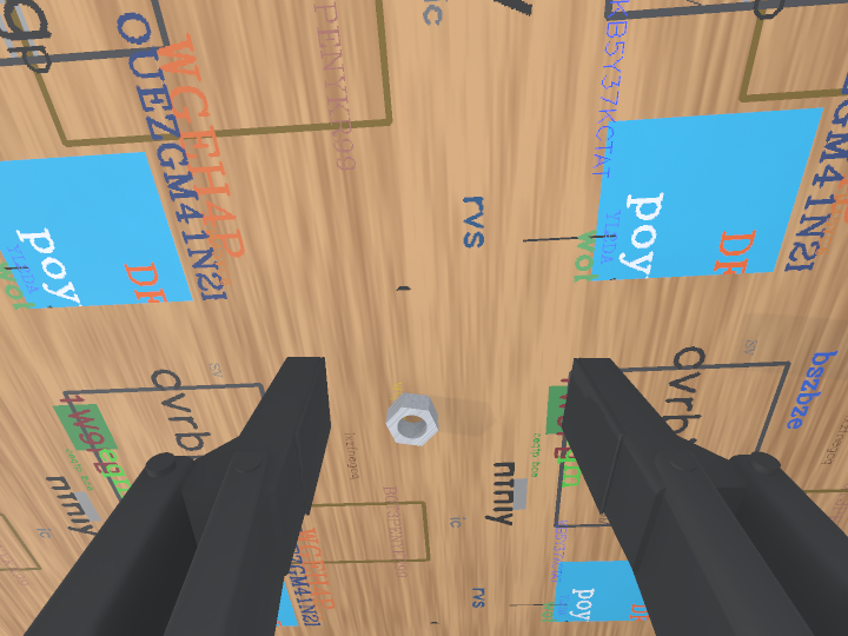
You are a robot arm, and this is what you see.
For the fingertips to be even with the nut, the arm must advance 5.5 cm.
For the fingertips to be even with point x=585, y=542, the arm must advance 5.8 cm.
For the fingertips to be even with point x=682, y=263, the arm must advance 5.4 cm.
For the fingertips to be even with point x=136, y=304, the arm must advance 6.2 cm.
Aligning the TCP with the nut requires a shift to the left.
